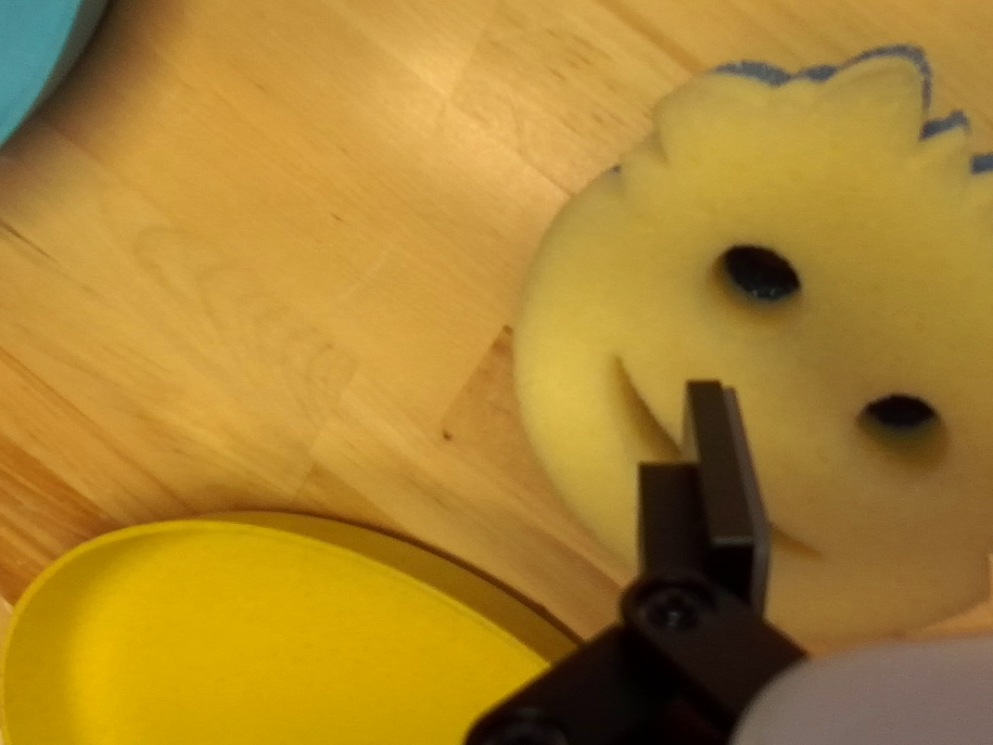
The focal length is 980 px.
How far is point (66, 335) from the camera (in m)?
0.273
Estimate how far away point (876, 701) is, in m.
0.073
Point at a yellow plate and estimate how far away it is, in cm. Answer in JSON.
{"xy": [259, 661], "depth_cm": 30.2}
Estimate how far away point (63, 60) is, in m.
0.209
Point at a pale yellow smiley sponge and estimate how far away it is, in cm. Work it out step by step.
Position in the image: (808, 257)
Endpoints: (631, 149), (988, 553)
Apparent size = √((988 - 631)² + (553 - 149)²) = 539 px
Real size ≈ 9.2 cm
Distance = focal length · real size / apparent size = 980 · 9.2 / 539 = 16.7 cm
